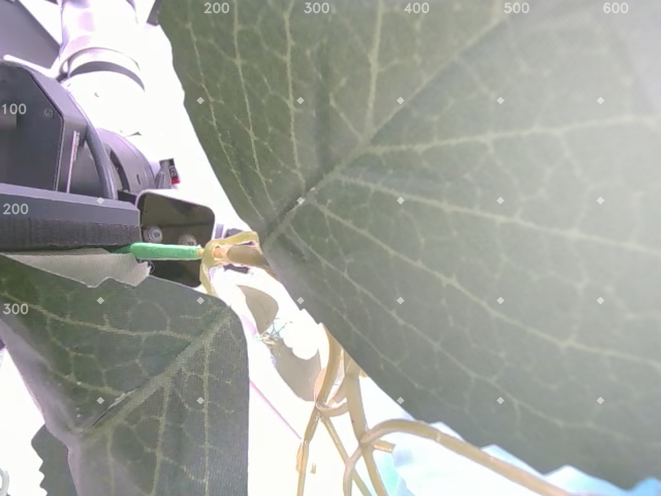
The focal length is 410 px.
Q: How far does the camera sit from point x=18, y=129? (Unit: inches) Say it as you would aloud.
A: Six inches
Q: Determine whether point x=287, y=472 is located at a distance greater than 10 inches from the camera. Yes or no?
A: Yes
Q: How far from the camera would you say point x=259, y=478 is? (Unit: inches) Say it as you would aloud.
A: Eighteen inches
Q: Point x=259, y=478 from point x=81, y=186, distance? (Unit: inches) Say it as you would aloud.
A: Sixteen inches
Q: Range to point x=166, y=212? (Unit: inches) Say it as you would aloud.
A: Eight inches
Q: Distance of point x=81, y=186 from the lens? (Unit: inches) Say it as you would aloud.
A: Seven inches
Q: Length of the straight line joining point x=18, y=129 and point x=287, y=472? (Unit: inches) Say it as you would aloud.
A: Nineteen inches
